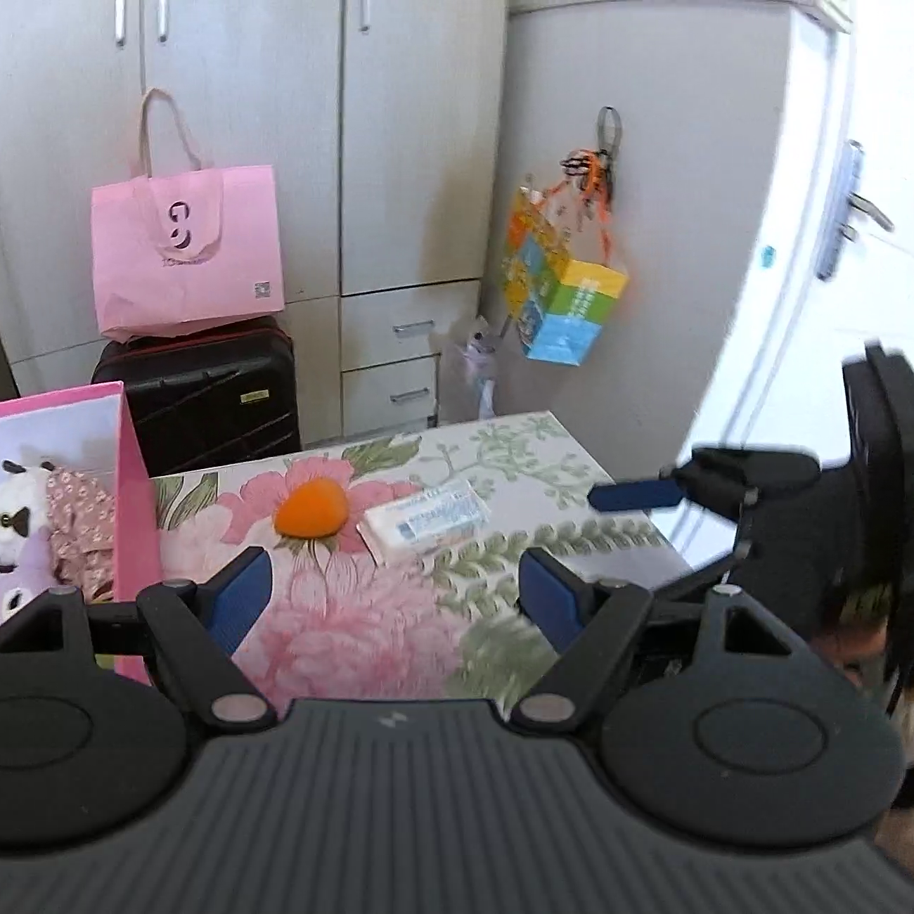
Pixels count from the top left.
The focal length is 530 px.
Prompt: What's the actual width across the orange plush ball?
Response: 55 mm

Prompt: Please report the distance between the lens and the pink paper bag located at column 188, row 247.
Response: 764 mm

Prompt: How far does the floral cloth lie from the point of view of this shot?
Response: 269 mm

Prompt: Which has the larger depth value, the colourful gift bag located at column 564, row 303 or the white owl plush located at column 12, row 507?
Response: The colourful gift bag

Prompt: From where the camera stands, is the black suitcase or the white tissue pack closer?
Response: The white tissue pack

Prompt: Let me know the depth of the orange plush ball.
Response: 357 mm

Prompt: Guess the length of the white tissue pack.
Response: 91 mm

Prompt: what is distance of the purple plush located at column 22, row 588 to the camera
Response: 253 mm

